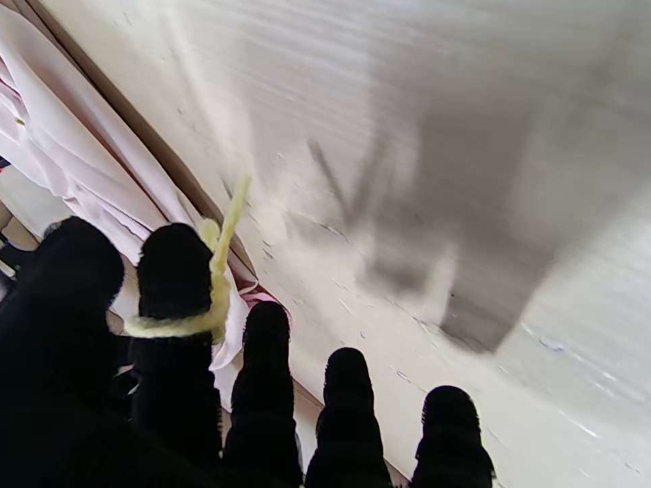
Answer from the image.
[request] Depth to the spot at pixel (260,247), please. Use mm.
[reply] 258 mm
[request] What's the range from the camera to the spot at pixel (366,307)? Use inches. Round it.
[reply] 8 in
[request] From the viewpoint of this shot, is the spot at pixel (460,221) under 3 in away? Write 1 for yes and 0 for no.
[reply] 0
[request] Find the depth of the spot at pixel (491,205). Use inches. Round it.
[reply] 4 in
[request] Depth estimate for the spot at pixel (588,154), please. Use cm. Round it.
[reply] 8 cm
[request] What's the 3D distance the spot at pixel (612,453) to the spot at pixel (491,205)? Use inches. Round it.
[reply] 5 in
